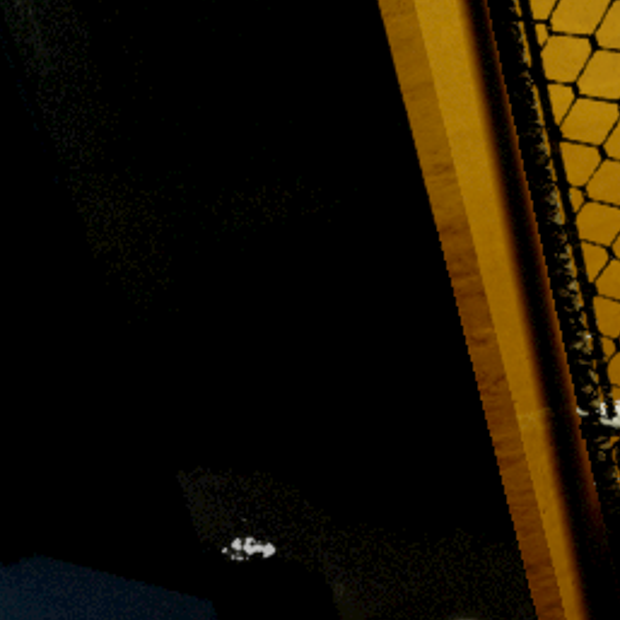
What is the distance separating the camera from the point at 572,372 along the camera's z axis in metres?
1.90

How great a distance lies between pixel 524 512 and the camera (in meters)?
1.80

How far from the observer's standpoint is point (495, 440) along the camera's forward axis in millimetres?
1804

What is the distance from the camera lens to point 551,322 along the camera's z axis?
1920 millimetres

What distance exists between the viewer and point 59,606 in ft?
20.5

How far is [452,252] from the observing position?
5.89ft
